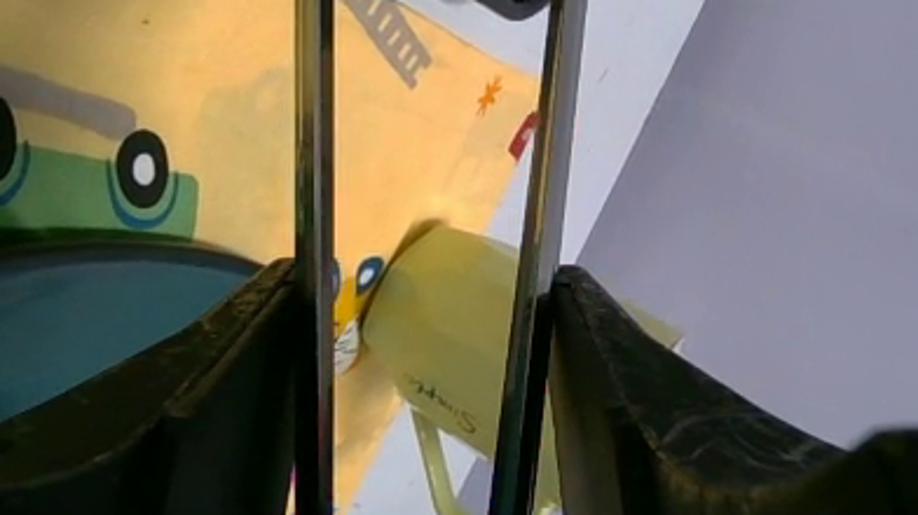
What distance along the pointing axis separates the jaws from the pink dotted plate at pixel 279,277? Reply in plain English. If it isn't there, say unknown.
unknown

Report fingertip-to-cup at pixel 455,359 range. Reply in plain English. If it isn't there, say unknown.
Around 205 mm, I'd say.

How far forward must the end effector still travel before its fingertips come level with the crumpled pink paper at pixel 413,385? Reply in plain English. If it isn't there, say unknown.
unknown

